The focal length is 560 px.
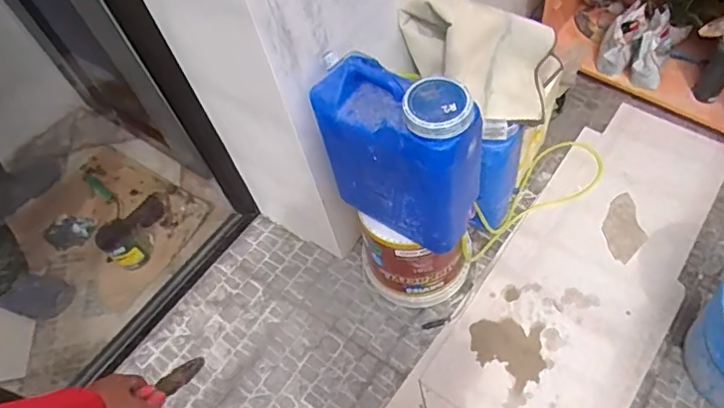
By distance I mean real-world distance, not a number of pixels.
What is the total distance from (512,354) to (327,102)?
0.85m

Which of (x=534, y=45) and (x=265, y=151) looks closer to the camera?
(x=534, y=45)

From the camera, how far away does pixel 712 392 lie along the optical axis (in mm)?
1270

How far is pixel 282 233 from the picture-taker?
5.854 ft

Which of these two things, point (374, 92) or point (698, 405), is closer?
point (374, 92)

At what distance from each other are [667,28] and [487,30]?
0.91 meters

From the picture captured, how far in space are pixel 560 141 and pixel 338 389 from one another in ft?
3.62

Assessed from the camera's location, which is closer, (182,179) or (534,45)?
(534,45)

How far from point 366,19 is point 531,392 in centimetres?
99.2

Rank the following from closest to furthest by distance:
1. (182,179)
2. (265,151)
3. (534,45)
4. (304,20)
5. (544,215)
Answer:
(304,20), (534,45), (265,151), (544,215), (182,179)

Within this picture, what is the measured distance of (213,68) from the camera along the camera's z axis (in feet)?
3.91

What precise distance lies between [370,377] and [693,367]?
2.682ft

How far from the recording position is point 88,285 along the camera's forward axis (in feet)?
5.68

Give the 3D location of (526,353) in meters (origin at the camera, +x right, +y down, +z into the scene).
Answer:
(0.438, 0.398, 1.452)

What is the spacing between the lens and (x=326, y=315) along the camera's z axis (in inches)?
63.07

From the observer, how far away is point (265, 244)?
1.78 metres

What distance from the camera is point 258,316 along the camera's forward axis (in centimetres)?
164.6

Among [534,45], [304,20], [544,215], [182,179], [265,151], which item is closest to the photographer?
[304,20]

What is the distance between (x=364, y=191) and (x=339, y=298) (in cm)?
53.6

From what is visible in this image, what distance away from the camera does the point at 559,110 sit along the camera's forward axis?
76.52 inches

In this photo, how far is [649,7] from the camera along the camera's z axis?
1765mm

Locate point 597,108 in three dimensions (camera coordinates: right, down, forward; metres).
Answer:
(0.858, -0.347, 1.972)

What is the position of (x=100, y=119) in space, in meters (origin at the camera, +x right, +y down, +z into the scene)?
(-0.952, -0.309, 2.144)
